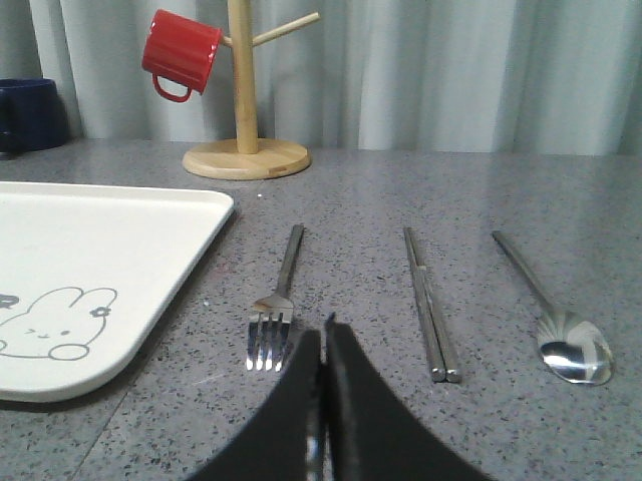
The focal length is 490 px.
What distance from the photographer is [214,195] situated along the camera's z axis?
0.45 metres

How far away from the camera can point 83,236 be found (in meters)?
0.40

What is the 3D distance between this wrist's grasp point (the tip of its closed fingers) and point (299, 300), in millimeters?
200

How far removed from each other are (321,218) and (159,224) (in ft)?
0.46

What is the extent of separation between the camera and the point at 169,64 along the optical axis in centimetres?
51.9

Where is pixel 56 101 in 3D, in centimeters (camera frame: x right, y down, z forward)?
(-34.0, -16.6, 64.9)

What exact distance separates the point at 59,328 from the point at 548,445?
25.8 cm

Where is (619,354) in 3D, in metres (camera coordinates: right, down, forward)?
(0.163, 0.068, 0.270)

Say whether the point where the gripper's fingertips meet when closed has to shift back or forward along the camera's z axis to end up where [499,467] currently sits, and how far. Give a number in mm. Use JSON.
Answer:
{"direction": "forward", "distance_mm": 85}

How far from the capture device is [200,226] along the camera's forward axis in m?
0.42

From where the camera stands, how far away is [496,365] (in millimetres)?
259

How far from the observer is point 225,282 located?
335 millimetres

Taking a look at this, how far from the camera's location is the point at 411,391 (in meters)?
0.24

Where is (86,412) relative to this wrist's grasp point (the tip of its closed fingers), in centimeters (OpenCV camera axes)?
(-10.8, 5.2, 11.0)

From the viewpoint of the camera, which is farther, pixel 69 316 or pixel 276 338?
pixel 69 316

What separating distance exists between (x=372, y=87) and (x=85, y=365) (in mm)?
489

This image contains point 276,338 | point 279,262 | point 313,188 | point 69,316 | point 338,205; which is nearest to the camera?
point 276,338

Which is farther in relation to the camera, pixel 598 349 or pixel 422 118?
pixel 422 118

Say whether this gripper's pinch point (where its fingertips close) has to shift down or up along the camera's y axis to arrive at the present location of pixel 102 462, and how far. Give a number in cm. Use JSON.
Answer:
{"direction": "down", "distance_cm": 6.3}

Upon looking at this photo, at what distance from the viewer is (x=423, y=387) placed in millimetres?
244

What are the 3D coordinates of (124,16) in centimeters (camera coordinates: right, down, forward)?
(-24.8, -27.3, 64.0)

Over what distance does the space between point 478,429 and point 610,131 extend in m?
0.55

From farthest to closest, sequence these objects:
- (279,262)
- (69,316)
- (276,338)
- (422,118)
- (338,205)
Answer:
(422,118) > (338,205) > (279,262) > (69,316) > (276,338)

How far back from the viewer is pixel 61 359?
0.26 m

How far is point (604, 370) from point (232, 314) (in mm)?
205

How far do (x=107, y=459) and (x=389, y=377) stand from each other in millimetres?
132

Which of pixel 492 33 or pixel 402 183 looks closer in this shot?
pixel 402 183
